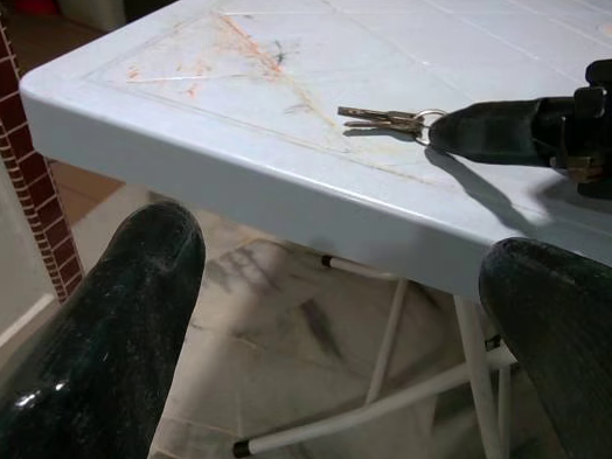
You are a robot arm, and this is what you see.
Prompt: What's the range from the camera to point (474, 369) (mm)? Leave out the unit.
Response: 558

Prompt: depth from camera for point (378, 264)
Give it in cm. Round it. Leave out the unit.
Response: 24

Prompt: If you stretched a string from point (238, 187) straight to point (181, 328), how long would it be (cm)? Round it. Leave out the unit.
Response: 16

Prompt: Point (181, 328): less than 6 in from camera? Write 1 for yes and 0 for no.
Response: 1

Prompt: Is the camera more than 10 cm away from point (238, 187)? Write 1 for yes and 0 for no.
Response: 1

